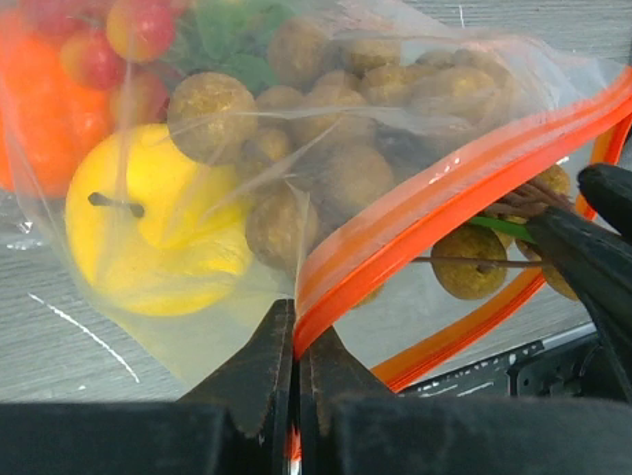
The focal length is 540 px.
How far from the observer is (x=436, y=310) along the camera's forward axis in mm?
418

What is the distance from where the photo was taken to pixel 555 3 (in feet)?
1.42

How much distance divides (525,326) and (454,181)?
15.58 inches

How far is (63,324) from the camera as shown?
0.942ft

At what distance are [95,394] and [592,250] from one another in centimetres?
27.2

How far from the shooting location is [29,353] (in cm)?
28.1

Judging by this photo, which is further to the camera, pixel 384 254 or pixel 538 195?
pixel 538 195

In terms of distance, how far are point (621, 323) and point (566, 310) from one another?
386mm

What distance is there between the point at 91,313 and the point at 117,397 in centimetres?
5.3

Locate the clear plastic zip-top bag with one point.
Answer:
(206, 195)

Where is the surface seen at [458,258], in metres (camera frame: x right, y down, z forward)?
(0.045, 0.007, 0.170)

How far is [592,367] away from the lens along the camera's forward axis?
48.0cm

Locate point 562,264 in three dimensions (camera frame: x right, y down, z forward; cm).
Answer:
(6.2, 0.7, 13.7)

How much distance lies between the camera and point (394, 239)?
0.10 meters

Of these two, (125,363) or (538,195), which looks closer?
(538,195)

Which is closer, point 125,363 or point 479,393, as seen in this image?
point 125,363

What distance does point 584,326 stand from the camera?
50.0cm

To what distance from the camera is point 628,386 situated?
14.3cm
